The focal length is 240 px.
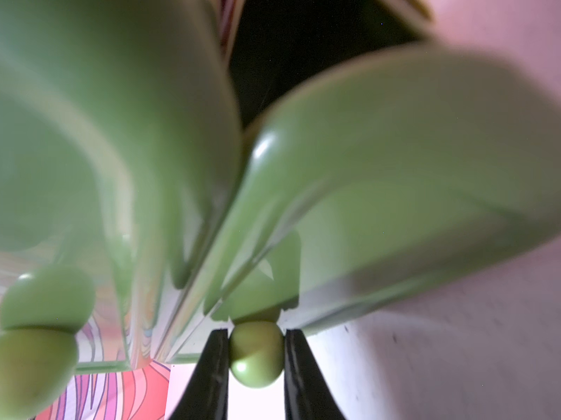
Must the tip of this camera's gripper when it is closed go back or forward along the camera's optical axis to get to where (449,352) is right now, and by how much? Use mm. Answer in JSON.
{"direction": "back", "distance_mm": 23}

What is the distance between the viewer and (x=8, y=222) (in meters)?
0.047

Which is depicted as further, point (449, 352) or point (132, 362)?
point (132, 362)

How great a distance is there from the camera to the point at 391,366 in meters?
0.086

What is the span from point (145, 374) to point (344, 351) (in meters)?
0.725

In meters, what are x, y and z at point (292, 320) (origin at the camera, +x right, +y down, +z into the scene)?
(0.005, 0.044, 0.100)

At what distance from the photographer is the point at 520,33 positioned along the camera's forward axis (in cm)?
6.6

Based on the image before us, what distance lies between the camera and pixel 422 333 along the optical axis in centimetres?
7.9

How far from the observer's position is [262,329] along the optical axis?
93 mm

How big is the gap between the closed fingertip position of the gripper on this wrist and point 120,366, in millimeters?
122

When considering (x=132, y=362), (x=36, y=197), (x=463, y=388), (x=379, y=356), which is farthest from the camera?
(x=132, y=362)

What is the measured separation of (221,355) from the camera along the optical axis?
3.00 inches

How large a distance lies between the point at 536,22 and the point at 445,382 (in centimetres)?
9.2

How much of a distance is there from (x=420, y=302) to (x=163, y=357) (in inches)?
5.84

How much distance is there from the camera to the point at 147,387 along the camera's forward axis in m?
0.594

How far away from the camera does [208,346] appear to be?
0.080 meters

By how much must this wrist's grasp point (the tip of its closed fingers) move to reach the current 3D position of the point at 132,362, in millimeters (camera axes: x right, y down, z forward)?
(-91, 43, 52)

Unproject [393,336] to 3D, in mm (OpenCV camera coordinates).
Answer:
(40, 42, 87)

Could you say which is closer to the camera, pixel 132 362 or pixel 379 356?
pixel 379 356

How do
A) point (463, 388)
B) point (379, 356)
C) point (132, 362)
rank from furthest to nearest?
point (132, 362), point (379, 356), point (463, 388)

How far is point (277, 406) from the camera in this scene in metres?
0.140

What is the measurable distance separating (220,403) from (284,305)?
3.6cm

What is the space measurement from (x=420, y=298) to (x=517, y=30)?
7.5 centimetres

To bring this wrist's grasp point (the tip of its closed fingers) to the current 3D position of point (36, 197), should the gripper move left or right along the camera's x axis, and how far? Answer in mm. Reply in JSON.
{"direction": "left", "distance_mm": 43}

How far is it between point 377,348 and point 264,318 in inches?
1.73

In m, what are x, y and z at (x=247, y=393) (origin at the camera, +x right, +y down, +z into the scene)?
(-0.026, 0.130, 0.177)

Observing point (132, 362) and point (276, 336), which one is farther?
point (132, 362)
